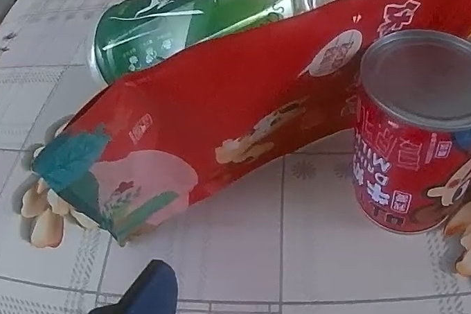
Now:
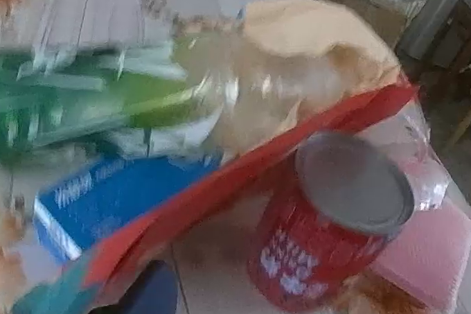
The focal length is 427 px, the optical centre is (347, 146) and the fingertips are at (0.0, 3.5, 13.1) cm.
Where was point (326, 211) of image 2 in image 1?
[388, 108]
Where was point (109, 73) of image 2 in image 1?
out of view
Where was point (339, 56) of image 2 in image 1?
out of view
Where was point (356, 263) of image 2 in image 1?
[431, 169]
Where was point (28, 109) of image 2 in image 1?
[144, 43]
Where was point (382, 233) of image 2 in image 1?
[450, 131]
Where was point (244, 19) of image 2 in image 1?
out of view
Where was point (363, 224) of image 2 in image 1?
[430, 120]
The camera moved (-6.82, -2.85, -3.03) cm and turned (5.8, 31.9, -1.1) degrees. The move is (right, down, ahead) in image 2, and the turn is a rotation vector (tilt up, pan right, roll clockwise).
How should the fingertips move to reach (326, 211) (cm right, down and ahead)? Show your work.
Same point in image 1: (388, 108)
Lens distortion: small
Without the rotation = (388, 108) rotated by (-5.8, -31.9, 1.1) degrees = (135, 149)
Shift in x = 135 - 326 = -191 px
Pixels from centre = 135 - 347 = -212 px
Depth = (focal length * move right - pixels from centre * move ahead) / shift = (427 * (-6.82) - (-212) * (-3.03)) / (-191) = (-2912.14 - 642.36) / (-191) = -3554.5 / (-191) = 18.6 cm
Right of the camera = (x - centre x) * depth / focal length = (326 - 347) * 18.6 / 427 = -0.9 cm
Down from the camera = (y - centre y) * depth / focal length = (211 - 146) * 18.6 / 427 = 2.8 cm
From the fingertips = (right, down, depth) - fingertips = (-0.9, 2.8, 18.6) - (0.0, 3.5, 13.1) = (-0.9, -0.7, 5.5) cm
Would the fingertips close on that exact spot? no
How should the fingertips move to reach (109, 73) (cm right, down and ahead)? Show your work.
Same point in image 1: out of view, so can't triangulate
Estimated depth ≈ 18.3 cm
Right of the camera ≈ -11.7 cm
Down from the camera ≈ -3.5 cm
From the fingertips = (right, down, depth) - fingertips = (-11.7, -3.5, 18.3) - (0.0, 3.5, 13.1) = (-11.7, -7.0, 5.2) cm
Would the fingertips close on that exact spot? no
